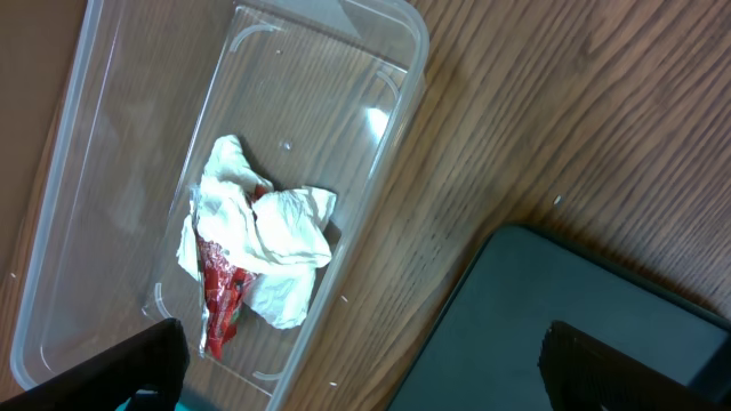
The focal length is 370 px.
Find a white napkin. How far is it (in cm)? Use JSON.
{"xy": [275, 246], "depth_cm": 26.0}
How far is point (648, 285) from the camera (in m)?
0.23
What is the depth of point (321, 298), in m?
0.21
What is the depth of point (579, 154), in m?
0.23
